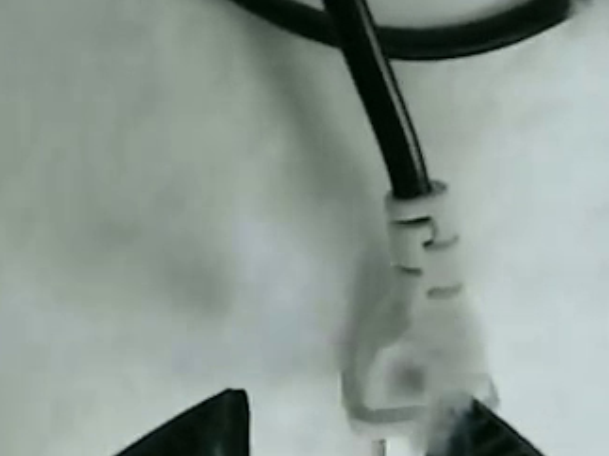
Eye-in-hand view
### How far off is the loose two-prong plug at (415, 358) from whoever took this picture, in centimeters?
12.8 cm

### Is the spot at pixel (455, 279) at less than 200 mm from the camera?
yes

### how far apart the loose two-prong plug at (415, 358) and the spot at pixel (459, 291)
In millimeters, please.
12 mm

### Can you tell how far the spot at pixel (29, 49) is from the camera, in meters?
0.124 m

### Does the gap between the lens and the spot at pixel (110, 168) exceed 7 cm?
yes

